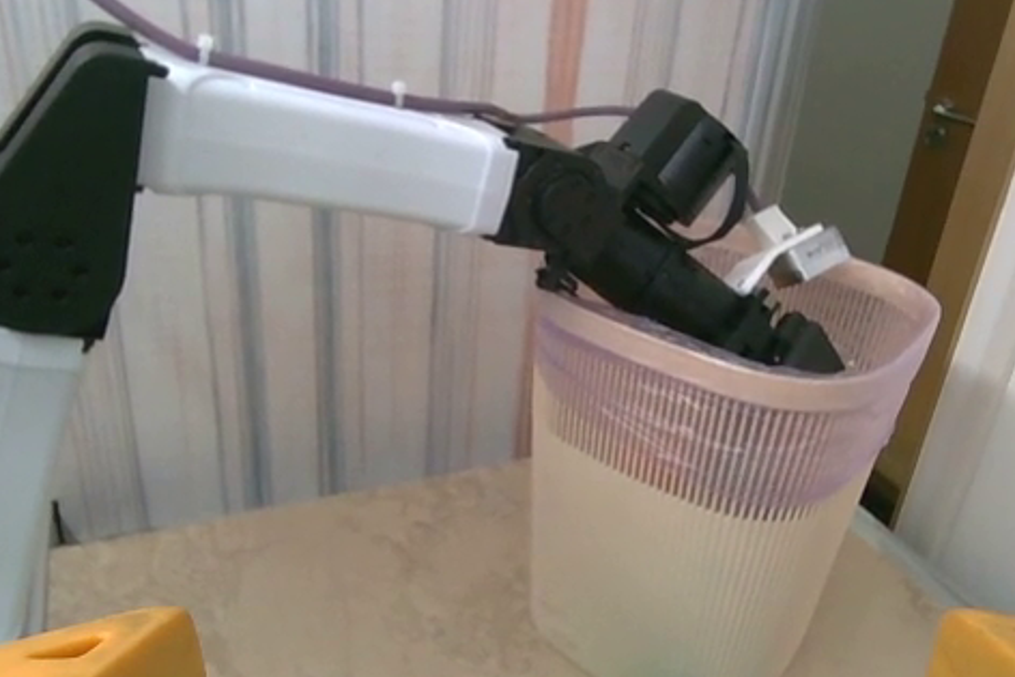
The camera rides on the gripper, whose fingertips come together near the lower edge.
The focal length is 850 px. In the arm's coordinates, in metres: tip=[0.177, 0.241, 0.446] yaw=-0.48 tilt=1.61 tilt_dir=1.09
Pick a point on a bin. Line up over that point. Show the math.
Bin: pixel (725, 478)
Spot straight below the gripper: below the image
Offset right in the image: about 0.118 m
Offset up in the image: about 0.359 m
Image right, in the arm's axes = (cos(yaw), sin(yaw)) = (cos(-0.48), sin(-0.48)) = (0.887, -0.462)
Image up, in the arm's axes = (-sin(yaw), cos(yaw)) = (0.462, 0.887)
Move = offset right * image right + offset up * image up = 0.118 * (0.887, -0.462) + 0.359 * (0.462, 0.887) = (0.271, 0.264) m
Target = tip + move = (0.177, 0.241) + (0.271, 0.264) = (0.448, 0.505) m
Length of the move = sqrt(0.271^2 + 0.264^2) = 0.378 m
Lined up to begin with (within 0.02 m)? 0.378 >= 0.02, so no
